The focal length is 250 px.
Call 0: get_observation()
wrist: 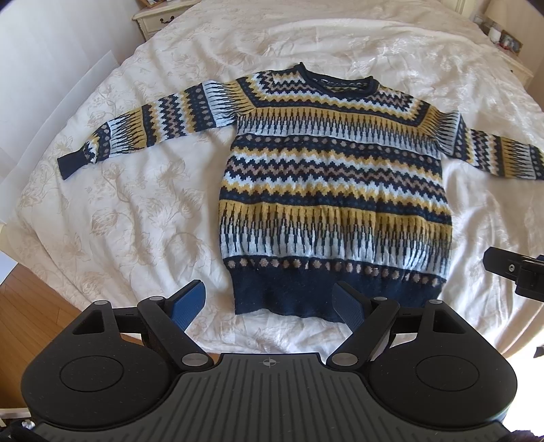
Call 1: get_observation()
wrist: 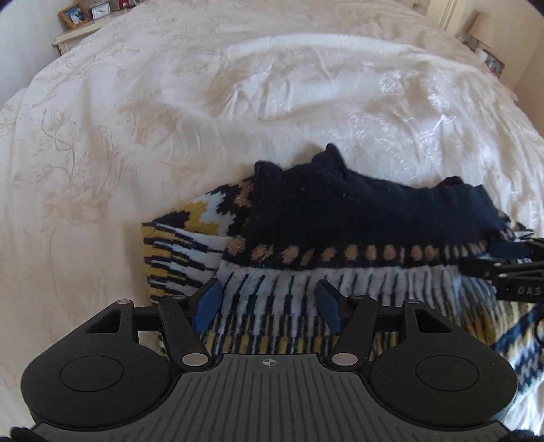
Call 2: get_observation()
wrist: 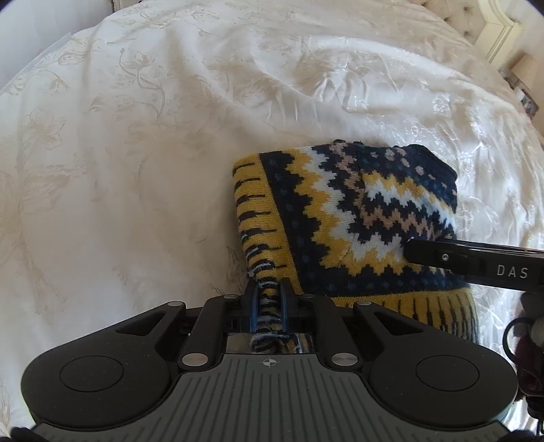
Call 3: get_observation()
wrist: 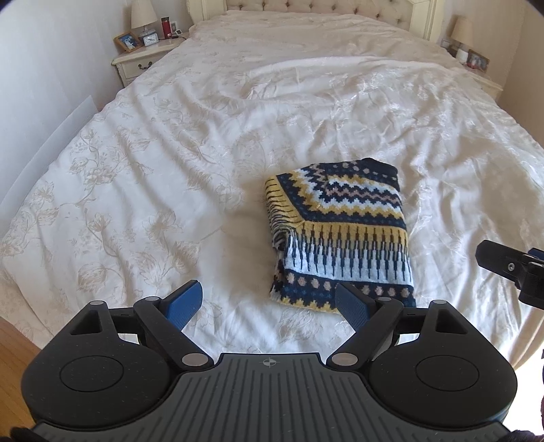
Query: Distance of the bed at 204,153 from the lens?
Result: Around 0.484 m
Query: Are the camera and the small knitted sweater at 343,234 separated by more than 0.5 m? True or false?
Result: False
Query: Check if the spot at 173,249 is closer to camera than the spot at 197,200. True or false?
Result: True
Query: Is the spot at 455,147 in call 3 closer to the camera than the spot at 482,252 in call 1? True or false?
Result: False
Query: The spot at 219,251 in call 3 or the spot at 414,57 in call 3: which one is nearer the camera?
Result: The spot at 219,251 in call 3
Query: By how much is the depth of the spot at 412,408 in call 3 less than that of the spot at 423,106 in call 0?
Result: 0.424 m
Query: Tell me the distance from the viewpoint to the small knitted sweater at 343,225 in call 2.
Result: Around 0.170 m
